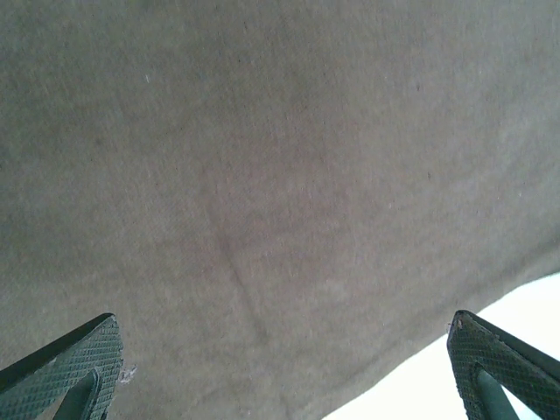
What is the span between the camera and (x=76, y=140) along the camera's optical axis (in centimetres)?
10.1

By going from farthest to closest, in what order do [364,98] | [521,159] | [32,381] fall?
[521,159], [364,98], [32,381]

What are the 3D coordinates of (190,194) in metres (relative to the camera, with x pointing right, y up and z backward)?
(-0.031, 0.007, -0.120)

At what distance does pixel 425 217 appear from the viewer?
0.558 ft

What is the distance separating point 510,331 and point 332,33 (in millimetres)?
247

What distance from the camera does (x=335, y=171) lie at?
0.140 m

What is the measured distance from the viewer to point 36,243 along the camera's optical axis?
0.106 metres

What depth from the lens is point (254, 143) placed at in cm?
12.2

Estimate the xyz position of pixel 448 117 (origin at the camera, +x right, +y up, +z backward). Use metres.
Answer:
(0.076, 0.043, -0.153)

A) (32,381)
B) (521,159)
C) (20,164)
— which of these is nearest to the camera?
(32,381)

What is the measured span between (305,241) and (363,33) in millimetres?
83

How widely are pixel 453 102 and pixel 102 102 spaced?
14.0 centimetres

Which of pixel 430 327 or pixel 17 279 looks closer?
pixel 17 279

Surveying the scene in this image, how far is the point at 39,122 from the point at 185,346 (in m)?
0.097

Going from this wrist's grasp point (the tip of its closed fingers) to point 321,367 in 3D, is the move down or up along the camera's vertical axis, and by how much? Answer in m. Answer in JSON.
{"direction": "down", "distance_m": 0.048}

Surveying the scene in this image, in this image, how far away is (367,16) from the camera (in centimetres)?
12.2

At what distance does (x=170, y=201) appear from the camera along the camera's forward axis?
0.118 metres

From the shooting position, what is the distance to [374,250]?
164 mm

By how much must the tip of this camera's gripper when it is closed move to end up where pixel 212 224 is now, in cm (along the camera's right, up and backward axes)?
(-2.6, 2.9, -3.1)

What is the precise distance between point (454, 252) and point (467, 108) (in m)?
0.078

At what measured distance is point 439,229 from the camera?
17.7cm

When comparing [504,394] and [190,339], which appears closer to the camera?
[504,394]

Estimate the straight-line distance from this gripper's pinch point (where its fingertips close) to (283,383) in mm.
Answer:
93

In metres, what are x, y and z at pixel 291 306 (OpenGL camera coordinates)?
(0.006, -0.043, -0.156)

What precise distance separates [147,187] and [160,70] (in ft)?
0.121

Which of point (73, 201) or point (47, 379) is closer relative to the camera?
point (47, 379)

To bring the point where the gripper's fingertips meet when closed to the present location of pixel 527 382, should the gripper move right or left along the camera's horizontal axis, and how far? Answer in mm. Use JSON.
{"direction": "right", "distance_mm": 46}
